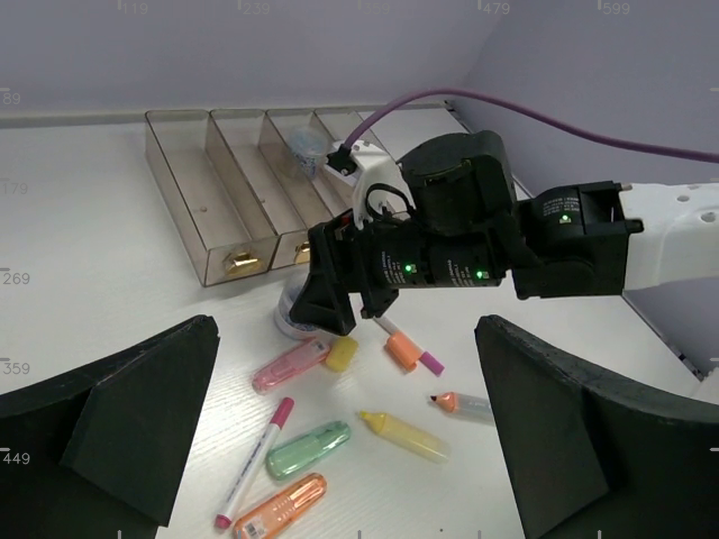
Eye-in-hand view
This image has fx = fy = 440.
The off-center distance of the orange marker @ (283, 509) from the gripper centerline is 6.0 cm to the left.
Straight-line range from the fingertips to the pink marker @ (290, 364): 31.0 cm.
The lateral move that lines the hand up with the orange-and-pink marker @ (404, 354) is 5.4 cm to the right.
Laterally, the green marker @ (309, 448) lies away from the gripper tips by 4.3 cm to the left.
